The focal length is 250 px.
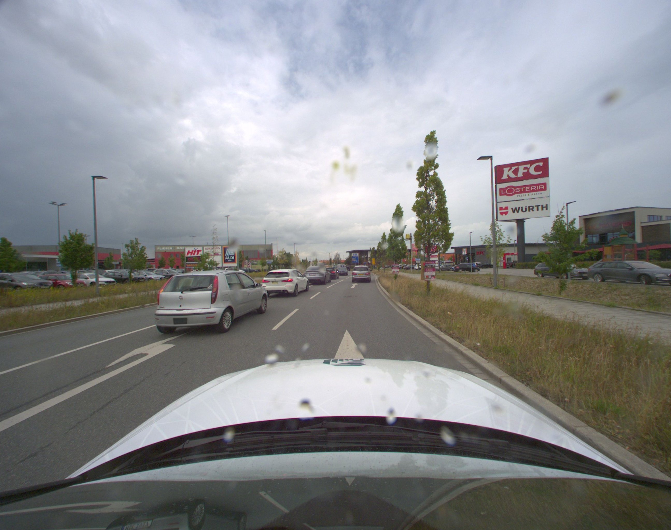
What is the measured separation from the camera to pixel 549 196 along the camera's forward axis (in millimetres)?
43549

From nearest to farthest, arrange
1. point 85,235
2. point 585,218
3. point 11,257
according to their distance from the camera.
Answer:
point 85,235 → point 11,257 → point 585,218

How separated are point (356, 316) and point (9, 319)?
1081 centimetres

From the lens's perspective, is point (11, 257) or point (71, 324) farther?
point (11, 257)

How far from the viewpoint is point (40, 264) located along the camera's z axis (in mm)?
77728

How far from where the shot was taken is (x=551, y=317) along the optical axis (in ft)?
18.6

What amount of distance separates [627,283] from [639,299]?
303cm

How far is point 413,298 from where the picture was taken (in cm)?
982

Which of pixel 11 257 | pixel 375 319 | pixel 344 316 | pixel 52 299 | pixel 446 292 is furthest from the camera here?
pixel 11 257

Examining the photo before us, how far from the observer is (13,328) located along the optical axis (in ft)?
24.7

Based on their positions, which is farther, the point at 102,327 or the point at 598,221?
the point at 598,221

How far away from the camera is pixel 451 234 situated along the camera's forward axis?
35.6 ft

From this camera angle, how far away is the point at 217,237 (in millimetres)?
29841

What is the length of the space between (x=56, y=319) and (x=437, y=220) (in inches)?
550

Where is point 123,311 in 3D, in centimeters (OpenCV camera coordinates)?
(-859, 187, 1038)

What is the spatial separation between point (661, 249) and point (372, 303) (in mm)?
55540

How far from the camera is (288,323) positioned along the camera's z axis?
7.03m

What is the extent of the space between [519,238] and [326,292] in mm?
48070

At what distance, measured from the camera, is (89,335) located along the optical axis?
6.48m

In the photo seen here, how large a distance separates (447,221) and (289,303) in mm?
7612

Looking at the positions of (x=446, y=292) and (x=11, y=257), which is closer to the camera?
(x=446, y=292)

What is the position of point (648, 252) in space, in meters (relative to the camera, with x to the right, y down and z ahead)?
(39.82, -1.61, 31.18)

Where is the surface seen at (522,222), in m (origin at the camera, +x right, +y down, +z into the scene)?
(34.96, -7.90, 46.30)
